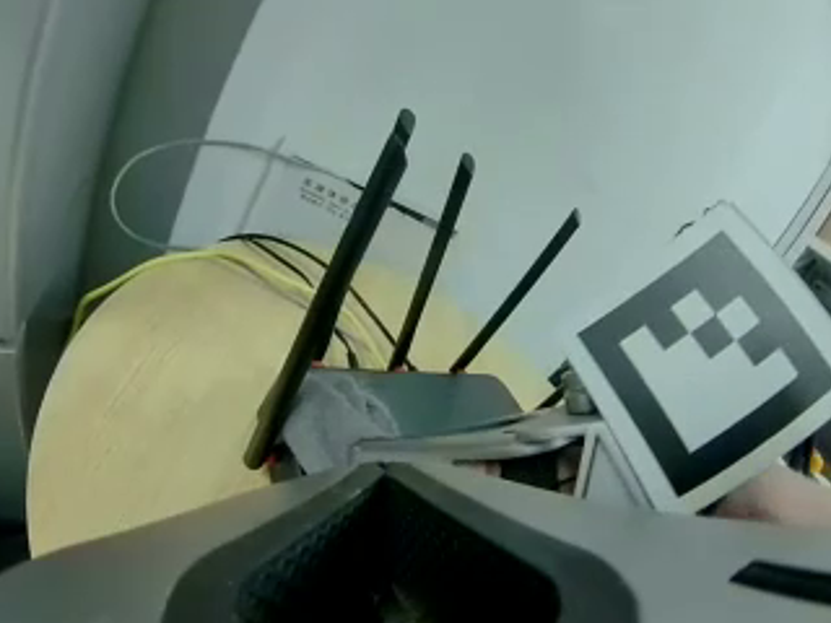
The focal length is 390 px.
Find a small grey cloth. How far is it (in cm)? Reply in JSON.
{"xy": [333, 416], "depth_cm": 19.8}
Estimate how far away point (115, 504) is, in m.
0.168
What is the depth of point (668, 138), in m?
0.632
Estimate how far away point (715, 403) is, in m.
0.076
